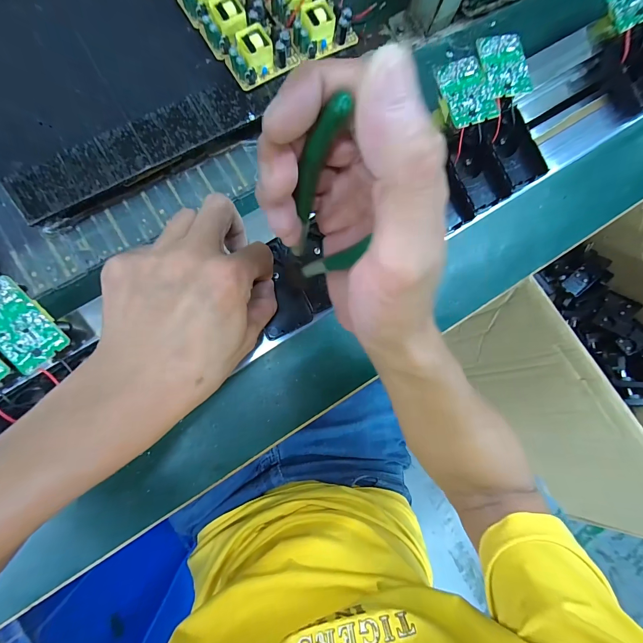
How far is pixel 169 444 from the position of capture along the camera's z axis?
30.7 cm

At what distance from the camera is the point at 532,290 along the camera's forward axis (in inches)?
15.60

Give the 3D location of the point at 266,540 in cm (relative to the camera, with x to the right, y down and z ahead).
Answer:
(-6.7, 26.6, 36.6)

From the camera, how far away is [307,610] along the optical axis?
29.7 cm

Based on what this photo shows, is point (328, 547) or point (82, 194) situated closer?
point (82, 194)

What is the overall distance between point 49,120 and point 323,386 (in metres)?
0.352

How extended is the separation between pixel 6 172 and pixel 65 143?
2.13 inches

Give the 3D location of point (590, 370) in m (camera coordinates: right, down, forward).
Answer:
(0.351, 0.063, 0.392)

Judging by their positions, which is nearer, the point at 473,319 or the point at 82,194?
the point at 82,194

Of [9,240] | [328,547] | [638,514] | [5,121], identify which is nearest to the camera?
[5,121]

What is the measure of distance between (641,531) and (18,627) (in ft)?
2.674

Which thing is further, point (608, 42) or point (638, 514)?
point (638, 514)

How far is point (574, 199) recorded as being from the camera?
36.5 cm

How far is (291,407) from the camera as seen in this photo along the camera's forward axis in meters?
0.321

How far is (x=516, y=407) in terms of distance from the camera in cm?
52.4

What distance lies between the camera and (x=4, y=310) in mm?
211

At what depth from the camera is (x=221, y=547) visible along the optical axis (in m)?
0.389

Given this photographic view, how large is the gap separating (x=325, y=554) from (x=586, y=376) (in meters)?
0.400

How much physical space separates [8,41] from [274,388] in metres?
0.395

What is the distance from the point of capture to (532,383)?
18.72 inches

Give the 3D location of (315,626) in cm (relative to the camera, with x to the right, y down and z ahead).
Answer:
(-0.5, 25.0, 24.8)

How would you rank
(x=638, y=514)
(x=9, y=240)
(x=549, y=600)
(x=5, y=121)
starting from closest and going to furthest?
(x=549, y=600) → (x=5, y=121) → (x=9, y=240) → (x=638, y=514)

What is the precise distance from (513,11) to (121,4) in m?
0.444
